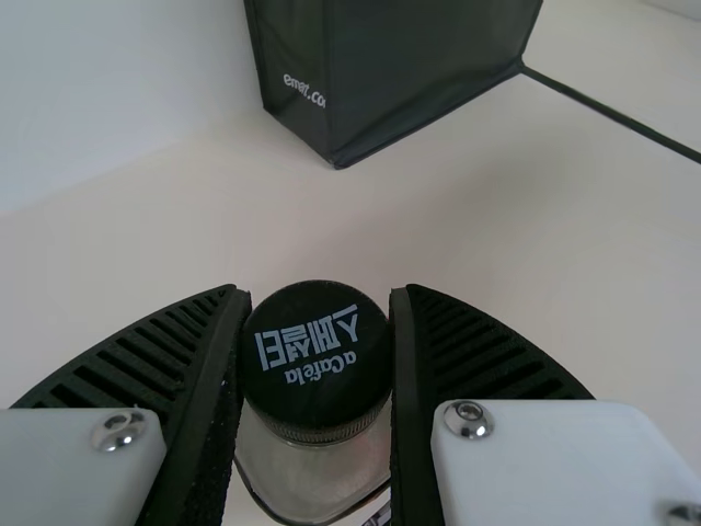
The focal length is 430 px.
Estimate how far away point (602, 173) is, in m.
0.404
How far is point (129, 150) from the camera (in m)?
0.406
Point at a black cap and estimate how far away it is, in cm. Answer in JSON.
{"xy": [318, 345], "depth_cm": 10.5}
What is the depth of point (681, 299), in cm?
32.0
